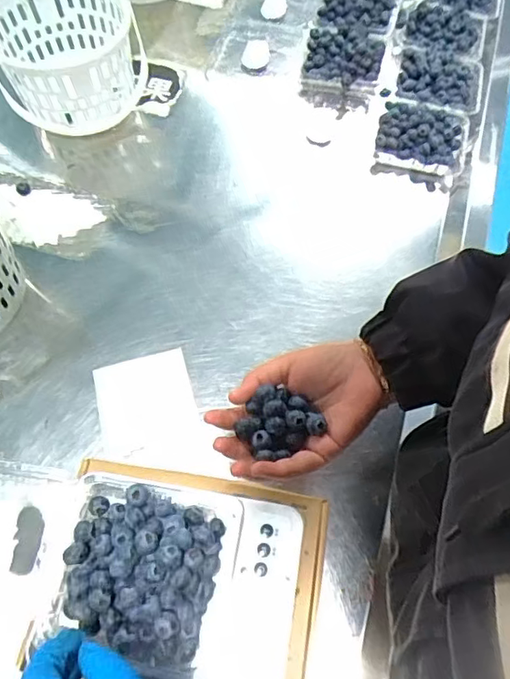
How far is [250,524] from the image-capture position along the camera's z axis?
1.409ft

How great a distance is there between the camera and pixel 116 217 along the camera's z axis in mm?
640

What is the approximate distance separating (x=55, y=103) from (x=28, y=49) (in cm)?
15.6

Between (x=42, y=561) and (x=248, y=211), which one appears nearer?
(x=42, y=561)

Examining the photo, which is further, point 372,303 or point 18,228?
point 18,228

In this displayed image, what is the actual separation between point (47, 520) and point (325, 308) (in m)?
0.349

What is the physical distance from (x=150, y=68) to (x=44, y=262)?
0.311m

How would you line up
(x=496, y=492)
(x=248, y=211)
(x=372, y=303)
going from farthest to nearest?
1. (x=248, y=211)
2. (x=372, y=303)
3. (x=496, y=492)

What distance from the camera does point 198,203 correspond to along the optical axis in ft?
2.114

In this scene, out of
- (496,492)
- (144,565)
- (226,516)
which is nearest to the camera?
(496,492)

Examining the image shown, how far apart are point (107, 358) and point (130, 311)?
0.063 metres

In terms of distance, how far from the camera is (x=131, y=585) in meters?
0.374

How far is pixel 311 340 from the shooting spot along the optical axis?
57.0 cm

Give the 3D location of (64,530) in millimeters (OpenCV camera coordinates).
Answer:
(-178, 178, 503)

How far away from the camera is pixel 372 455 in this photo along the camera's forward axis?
0.512 m

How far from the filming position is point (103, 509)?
401mm

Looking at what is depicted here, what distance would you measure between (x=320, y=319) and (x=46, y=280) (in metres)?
0.323

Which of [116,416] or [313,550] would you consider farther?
[116,416]

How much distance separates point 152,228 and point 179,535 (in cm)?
38.5

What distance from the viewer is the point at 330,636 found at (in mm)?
465

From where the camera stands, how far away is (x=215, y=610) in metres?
0.408

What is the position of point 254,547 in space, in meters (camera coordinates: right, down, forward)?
(0.000, 0.164, 0.424)

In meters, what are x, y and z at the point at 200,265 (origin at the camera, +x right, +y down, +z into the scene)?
(-0.064, -0.087, 0.609)
